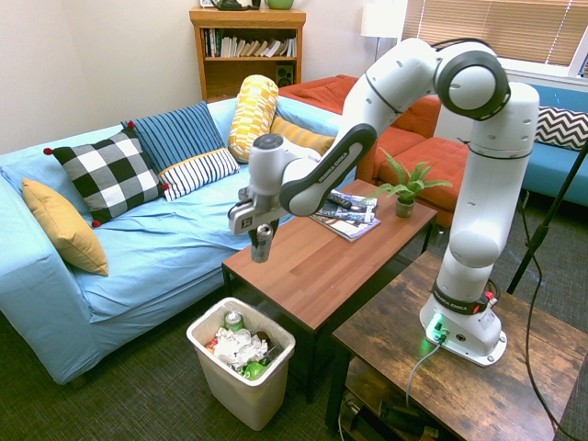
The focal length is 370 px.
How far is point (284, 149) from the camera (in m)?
0.830
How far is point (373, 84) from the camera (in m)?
0.730
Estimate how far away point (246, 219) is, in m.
0.947
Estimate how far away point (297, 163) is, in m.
0.842
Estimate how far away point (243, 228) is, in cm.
95.9
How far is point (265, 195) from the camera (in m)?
0.901
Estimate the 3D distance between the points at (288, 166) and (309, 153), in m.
0.059
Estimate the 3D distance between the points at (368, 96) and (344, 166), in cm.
14.3
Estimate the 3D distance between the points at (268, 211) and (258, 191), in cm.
9.4
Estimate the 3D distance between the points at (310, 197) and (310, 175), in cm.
5.0
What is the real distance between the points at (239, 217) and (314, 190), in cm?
23.8
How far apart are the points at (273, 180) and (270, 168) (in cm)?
3.6
